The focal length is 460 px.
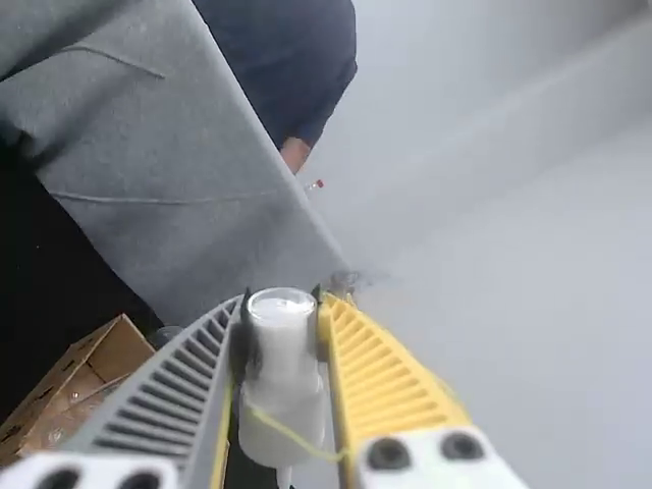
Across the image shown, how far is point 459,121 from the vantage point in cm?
229.4

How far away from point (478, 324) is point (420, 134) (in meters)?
1.244

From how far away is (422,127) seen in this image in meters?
2.269

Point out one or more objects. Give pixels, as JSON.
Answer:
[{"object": "cardboard box", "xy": [71, 387]}]

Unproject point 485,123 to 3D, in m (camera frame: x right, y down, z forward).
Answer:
(0.834, -0.560, 2.255)

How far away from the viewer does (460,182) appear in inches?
79.89

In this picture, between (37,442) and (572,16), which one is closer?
(37,442)

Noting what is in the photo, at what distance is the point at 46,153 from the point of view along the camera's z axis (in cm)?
47.6

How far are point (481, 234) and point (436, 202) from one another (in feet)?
1.167

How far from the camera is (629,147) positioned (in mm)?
1723

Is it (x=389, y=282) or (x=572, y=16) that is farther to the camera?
(x=572, y=16)

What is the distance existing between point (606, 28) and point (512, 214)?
4.147ft

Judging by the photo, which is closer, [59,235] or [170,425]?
[170,425]

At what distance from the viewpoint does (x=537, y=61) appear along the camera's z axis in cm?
226.5

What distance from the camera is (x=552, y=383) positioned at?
1.001 m

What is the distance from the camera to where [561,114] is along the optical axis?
205.3 cm

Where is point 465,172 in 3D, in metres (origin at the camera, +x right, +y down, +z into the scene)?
(0.674, -0.296, 2.065)

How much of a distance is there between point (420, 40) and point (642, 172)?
3.599 ft
